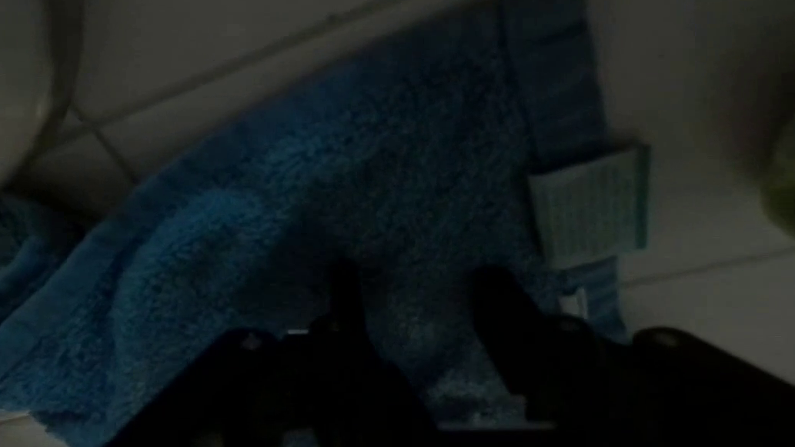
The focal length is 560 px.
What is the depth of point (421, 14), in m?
0.12
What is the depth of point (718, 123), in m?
0.13
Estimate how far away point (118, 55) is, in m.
0.13
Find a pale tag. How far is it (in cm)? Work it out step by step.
Location: (590, 208)
Edges: (537, 226), (647, 195)
Span in the image = √((647 - 537)² + (226 - 195)²) = 114 px
Physical span ≈ 2.7 cm
Depth = focal length × physical span / span in the image = 560 × 2.7 / 114 = 13.3 cm
